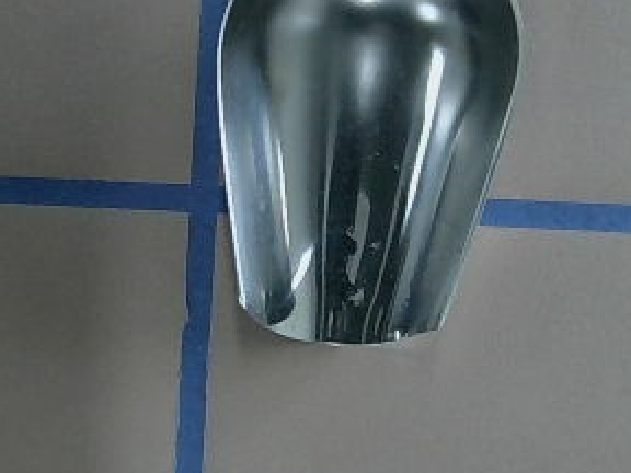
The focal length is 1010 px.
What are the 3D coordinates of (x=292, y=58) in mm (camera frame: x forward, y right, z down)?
(333, -8, -59)

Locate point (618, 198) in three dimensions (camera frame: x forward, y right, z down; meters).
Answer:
(0.376, 0.107, -0.014)

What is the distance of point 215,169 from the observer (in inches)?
14.35

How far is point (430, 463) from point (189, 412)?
87mm

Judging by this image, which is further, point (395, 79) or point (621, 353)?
point (621, 353)

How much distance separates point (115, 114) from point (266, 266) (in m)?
0.08

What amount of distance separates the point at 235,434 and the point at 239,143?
0.11 meters

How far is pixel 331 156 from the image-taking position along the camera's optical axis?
34.0 cm

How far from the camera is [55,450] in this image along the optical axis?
358 millimetres

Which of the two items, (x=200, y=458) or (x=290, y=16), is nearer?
(x=290, y=16)

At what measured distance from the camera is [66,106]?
35.9cm

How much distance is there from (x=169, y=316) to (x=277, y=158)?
0.07 meters

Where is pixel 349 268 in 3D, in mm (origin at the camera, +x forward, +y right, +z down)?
(347, 11, 11)

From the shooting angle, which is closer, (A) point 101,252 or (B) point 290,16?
(B) point 290,16

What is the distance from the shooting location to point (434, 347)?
0.37m

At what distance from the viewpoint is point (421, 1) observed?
1.081ft

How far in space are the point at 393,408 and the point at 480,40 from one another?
132 mm

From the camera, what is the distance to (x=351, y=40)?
0.33 m

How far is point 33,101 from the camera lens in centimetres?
35.8

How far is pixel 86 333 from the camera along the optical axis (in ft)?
1.18

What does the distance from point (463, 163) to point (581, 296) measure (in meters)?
0.07
